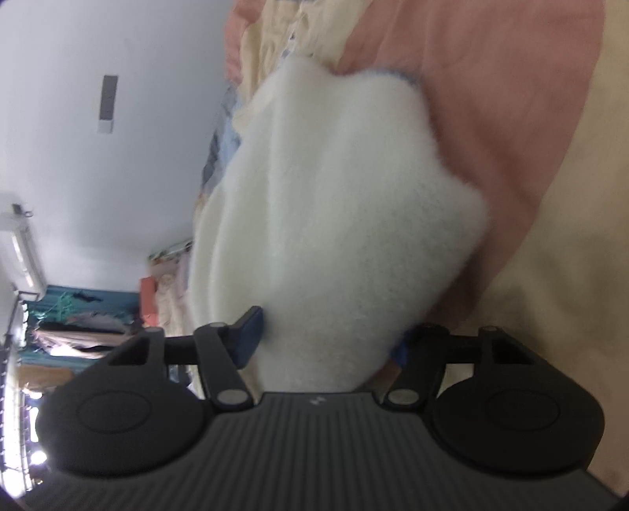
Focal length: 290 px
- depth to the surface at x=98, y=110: 117 cm
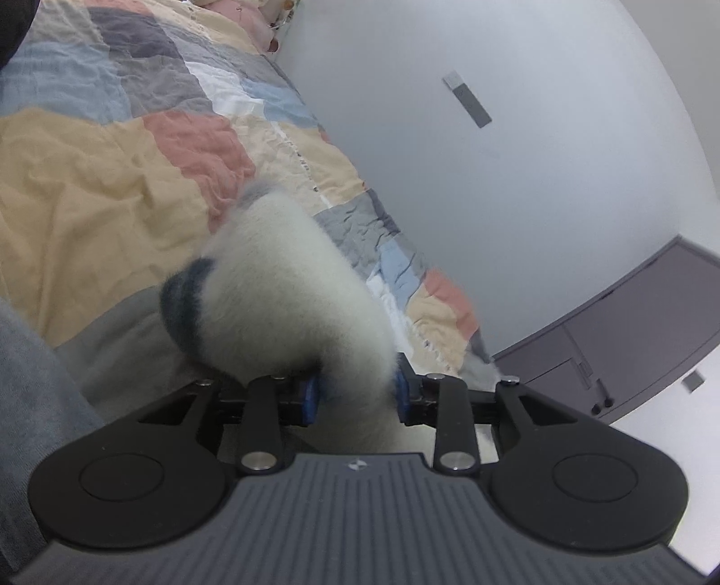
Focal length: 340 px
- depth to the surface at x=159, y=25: 43 cm
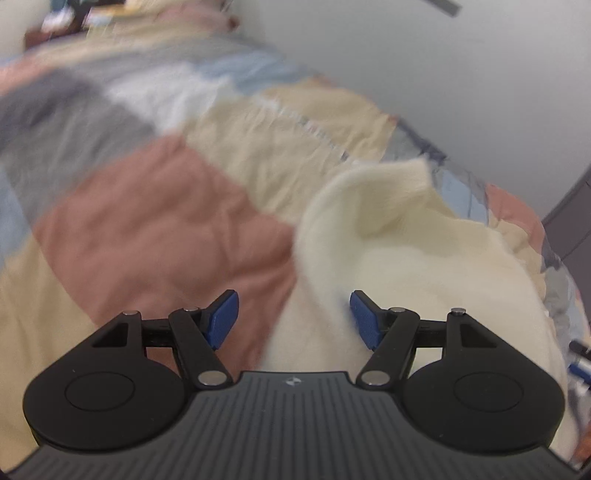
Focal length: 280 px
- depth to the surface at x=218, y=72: 43 cm
